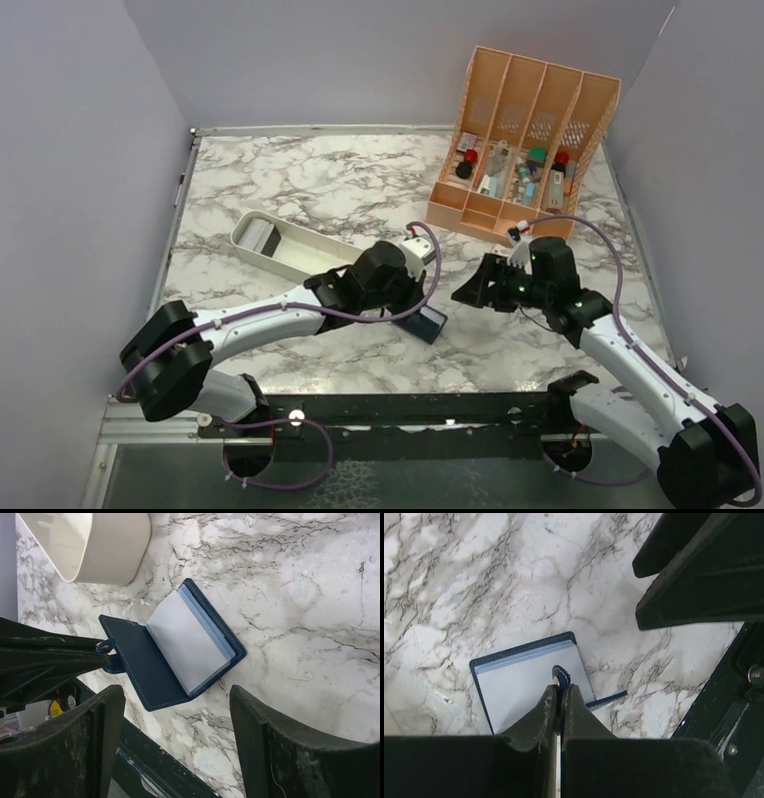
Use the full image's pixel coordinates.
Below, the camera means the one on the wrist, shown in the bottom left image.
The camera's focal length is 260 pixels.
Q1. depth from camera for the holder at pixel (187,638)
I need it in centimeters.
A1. About 27.3 centimeters.

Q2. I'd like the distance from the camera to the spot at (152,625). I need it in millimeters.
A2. About 303 millimeters.

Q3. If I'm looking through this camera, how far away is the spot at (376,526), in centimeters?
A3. About 16.8 centimeters.

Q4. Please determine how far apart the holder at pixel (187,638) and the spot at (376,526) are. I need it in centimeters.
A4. About 17.5 centimeters.

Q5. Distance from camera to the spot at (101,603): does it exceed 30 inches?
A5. Nope.

